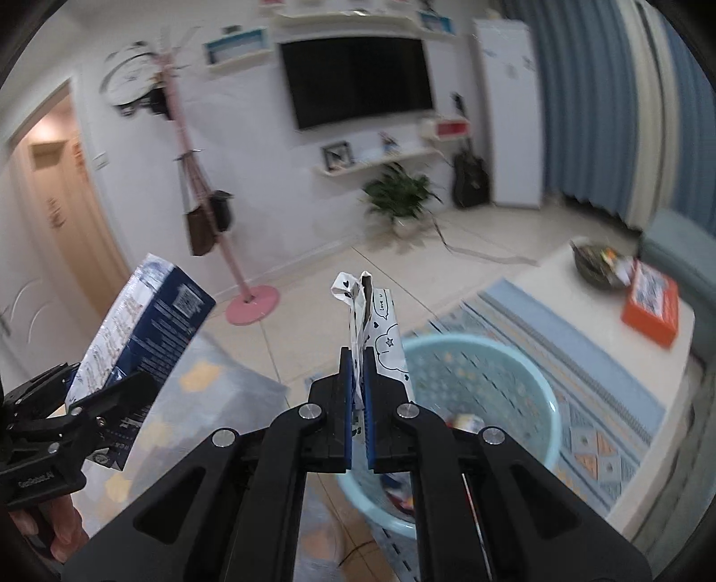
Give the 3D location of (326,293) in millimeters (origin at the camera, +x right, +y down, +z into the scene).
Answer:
(-182, 15, 1606)

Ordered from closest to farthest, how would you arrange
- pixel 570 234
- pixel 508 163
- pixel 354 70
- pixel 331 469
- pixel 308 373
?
pixel 331 469, pixel 308 373, pixel 354 70, pixel 570 234, pixel 508 163

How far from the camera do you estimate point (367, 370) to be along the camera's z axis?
10.1 centimetres

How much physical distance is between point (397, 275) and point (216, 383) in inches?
56.61

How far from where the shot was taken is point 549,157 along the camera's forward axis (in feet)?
5.86

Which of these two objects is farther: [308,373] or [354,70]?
[354,70]

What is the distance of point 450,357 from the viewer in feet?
1.21

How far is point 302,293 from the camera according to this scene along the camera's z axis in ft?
5.42

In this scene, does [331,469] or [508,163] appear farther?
[508,163]

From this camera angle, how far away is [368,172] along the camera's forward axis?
5.892 feet

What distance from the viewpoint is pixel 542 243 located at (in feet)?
5.31

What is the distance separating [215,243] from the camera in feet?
4.37

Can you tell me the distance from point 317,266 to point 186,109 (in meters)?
1.37

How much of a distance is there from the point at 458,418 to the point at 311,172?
163.0cm

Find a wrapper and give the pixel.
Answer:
(372,322)

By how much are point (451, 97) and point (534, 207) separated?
118.6cm

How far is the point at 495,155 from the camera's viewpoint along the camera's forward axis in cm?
187.7

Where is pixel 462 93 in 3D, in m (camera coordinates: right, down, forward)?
(0.870, -1.649, 1.751)
